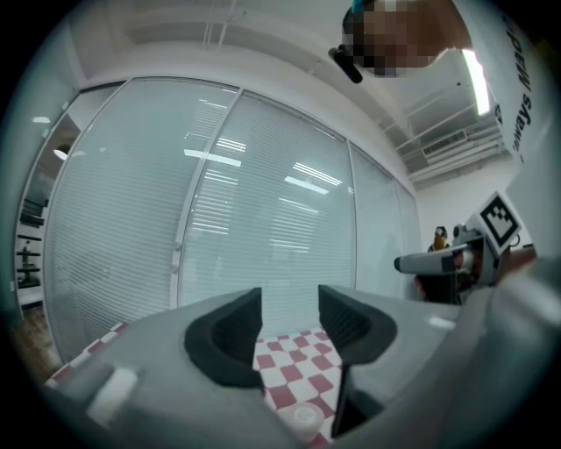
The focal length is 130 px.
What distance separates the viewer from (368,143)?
1529 mm

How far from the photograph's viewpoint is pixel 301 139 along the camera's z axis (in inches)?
38.24

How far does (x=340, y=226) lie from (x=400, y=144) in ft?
9.660

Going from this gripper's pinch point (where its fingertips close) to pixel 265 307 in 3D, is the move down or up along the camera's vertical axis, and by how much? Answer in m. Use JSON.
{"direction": "down", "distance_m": 0.403}

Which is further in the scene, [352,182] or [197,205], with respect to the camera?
[352,182]

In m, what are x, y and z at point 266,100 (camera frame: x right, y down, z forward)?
(-0.180, -1.077, 0.914)

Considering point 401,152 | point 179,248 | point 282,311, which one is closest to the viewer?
point 179,248

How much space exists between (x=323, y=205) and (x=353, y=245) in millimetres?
422

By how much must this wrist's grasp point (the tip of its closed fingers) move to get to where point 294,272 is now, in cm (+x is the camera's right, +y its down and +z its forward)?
(4.2, 24.1, 63.4)

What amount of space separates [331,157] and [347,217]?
1.855 feet

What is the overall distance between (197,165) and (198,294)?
25.61 inches

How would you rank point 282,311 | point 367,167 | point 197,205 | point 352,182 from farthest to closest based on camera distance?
point 367,167 → point 352,182 → point 282,311 → point 197,205

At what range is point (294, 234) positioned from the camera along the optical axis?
31.07 inches

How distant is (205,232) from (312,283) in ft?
2.228

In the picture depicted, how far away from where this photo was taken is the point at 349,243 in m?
0.987

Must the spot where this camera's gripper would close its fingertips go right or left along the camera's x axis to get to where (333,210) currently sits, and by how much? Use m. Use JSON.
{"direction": "right", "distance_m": 0.350}

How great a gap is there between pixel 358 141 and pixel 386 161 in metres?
0.733

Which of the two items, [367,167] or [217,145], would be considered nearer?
[217,145]

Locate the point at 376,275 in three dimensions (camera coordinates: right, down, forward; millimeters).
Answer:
(887, 530, 1103)

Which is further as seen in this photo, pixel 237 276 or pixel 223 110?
pixel 223 110

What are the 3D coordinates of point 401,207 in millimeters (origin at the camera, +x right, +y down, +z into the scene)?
(1762, -228, 1652)

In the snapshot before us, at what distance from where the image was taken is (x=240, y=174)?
2.317ft

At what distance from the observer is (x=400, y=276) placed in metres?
1.354

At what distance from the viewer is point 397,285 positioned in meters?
1.300

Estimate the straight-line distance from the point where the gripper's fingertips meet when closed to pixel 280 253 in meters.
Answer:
0.630

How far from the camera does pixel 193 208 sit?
0.566m

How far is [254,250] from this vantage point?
2.191 feet
